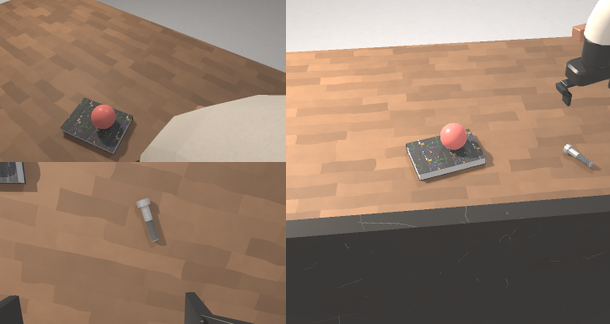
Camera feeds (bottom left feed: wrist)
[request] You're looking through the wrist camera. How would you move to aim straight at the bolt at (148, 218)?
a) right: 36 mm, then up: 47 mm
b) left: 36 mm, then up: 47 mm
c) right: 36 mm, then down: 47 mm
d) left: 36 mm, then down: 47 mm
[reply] a
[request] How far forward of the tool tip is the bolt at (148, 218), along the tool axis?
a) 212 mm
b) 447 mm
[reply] a
